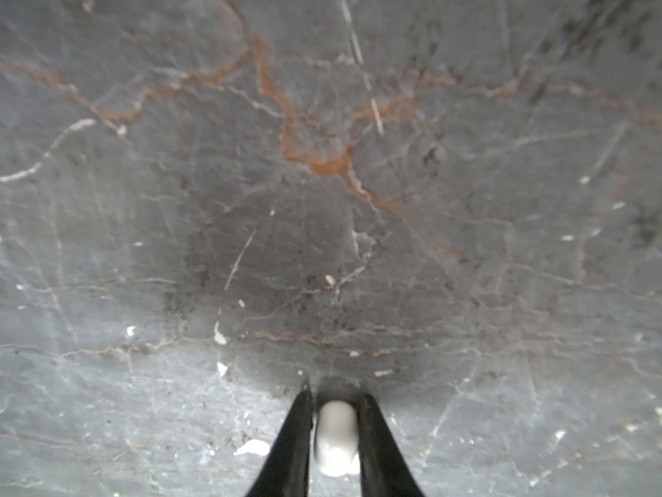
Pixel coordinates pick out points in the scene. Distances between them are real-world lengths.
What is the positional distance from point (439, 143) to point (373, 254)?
29 mm

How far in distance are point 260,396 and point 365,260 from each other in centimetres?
6.1

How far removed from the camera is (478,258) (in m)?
0.071

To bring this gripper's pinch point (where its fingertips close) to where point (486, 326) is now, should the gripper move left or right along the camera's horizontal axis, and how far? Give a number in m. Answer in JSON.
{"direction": "right", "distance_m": 0.045}

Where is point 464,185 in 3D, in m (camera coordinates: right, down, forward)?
(0.031, -0.014, 0.065)

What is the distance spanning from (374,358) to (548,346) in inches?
2.02

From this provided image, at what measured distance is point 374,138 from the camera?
0.062 m

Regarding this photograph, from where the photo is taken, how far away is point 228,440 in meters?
0.108

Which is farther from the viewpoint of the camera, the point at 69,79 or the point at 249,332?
the point at 249,332

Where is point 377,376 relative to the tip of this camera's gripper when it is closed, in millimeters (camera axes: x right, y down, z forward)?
(15, -12, -5)

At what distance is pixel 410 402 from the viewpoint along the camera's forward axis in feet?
0.306

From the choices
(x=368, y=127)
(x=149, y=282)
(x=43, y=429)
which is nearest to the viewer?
(x=368, y=127)

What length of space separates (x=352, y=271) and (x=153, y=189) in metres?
0.054

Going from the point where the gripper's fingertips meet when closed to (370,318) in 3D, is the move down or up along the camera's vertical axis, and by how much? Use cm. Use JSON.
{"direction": "up", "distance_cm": 3.2}

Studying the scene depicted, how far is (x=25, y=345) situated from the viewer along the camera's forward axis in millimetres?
95

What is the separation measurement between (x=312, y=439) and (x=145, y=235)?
0.084 metres

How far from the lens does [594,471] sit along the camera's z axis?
3.99 inches

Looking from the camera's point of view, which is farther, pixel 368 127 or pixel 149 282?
pixel 149 282

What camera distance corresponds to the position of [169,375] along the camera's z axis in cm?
9.6

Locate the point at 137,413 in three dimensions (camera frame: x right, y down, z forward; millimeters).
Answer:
(-72, 58, 105)

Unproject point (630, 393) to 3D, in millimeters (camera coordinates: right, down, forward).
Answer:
(94, 42, 86)

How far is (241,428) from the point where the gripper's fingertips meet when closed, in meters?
0.037

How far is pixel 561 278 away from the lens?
72 mm

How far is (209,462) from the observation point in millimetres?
114

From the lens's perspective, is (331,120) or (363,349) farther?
(363,349)

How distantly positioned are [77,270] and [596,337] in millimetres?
150

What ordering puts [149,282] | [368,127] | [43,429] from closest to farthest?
[368,127] → [149,282] → [43,429]
